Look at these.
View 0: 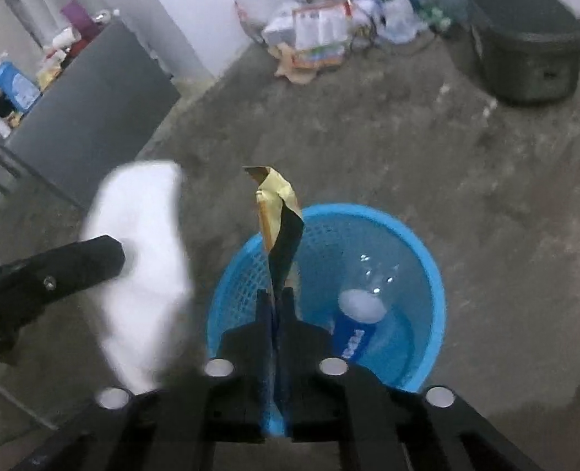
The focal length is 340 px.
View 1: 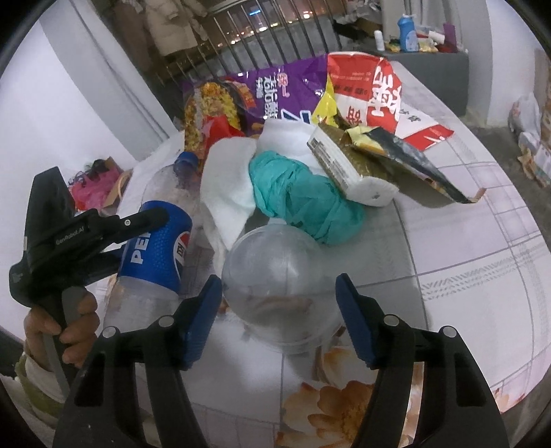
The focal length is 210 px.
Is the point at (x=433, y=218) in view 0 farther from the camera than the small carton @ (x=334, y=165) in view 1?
Yep.
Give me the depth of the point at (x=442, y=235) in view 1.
129 millimetres.
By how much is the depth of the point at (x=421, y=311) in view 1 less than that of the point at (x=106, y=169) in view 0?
861 millimetres.
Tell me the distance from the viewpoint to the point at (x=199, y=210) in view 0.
793 millimetres.
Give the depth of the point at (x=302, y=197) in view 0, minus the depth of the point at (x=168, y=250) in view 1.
525 millimetres.
